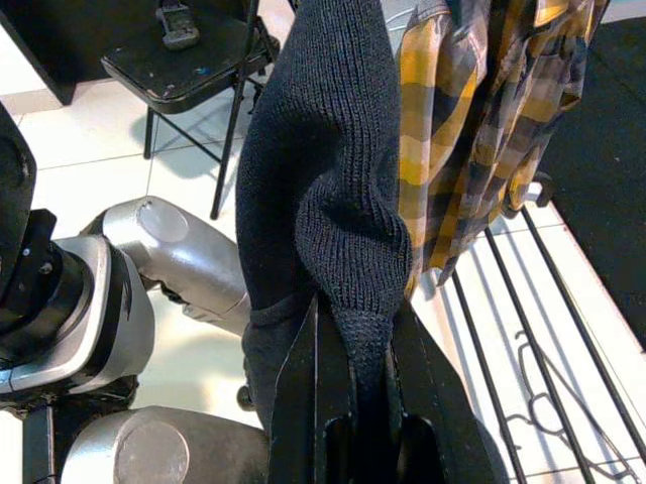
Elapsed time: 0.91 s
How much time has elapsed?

0.91 s

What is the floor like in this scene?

The floor is covered in shiny, light-coloured tiles.

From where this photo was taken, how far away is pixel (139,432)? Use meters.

about 0.248 meters

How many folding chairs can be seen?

One

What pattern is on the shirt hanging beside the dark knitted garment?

Yellow and black plaid

